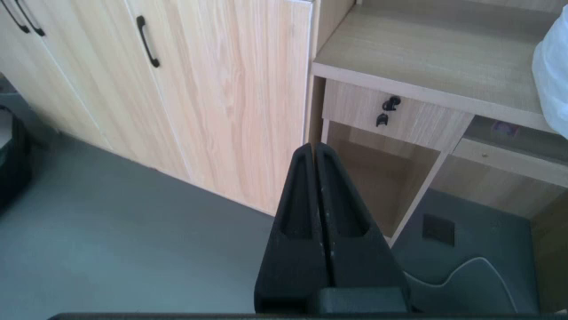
Input: Estimate the distance between the camera and the cabinets at (222, 89).
[A] 32.5 centimetres
[B] 68.4 centimetres
Output: B
Input: How far back from the lens is the surface at (491, 210)?
[A] 110.5 centimetres
[B] 186.2 centimetres
Output: A
Input: Distance, the cabinets at (222, 89) to the surface at (112, 168)?
[A] 140.1 centimetres
[B] 258.1 centimetres
[C] 41.3 centimetres
[D] 76.1 centimetres
Output: D
